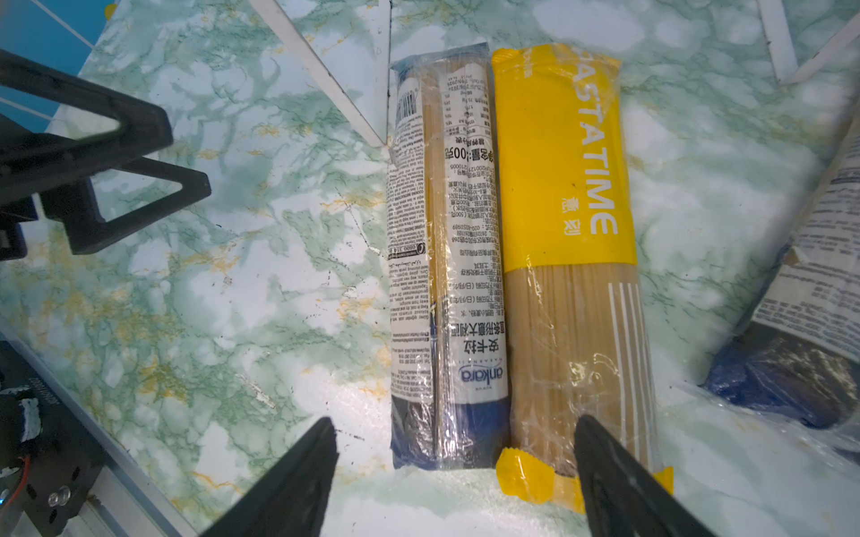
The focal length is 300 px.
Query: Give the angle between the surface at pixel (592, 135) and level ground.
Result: 14 degrees
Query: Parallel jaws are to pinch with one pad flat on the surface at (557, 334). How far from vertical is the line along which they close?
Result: 11 degrees
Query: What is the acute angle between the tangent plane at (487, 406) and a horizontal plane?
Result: 28 degrees
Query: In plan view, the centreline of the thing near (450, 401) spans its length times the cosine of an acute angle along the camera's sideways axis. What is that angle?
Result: 89 degrees
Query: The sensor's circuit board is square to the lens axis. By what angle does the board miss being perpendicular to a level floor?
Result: 70 degrees
